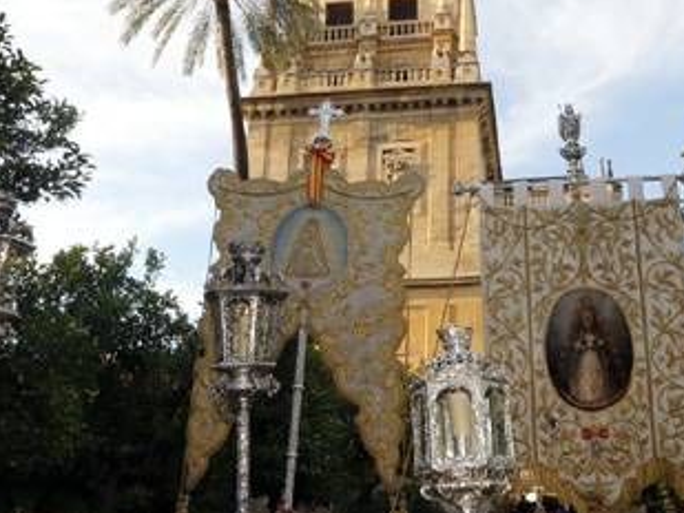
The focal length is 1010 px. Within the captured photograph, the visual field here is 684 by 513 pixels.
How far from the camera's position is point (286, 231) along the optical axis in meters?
11.0

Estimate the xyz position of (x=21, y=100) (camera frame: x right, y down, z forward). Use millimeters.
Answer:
(-4838, -2379, 16061)

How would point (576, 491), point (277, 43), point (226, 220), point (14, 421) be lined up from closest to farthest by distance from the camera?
1. point (576, 491)
2. point (226, 220)
3. point (14, 421)
4. point (277, 43)

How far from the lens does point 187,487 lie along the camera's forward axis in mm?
10240

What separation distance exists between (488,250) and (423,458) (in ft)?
13.2

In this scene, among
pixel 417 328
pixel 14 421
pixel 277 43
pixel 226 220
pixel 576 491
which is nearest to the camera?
pixel 576 491

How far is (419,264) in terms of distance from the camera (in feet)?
121

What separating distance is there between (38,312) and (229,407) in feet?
42.8

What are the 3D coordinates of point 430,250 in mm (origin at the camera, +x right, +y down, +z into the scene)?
(3350, -199, 37177)

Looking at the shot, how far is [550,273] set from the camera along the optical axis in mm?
8844

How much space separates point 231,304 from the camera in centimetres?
766

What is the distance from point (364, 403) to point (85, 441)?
1444cm

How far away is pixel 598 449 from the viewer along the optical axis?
27.3ft

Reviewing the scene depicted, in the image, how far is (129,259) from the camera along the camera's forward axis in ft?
95.8

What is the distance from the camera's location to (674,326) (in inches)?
333

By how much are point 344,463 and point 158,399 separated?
669 cm

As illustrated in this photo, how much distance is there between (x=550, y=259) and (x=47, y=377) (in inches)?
443

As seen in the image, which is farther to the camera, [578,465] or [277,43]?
[277,43]

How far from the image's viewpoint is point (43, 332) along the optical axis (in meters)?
19.6

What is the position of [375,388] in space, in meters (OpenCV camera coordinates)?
(0.36, 1.35, 10.34)

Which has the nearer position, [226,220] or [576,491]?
[576,491]

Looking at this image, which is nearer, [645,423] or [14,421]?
[645,423]

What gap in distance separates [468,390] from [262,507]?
2147 cm
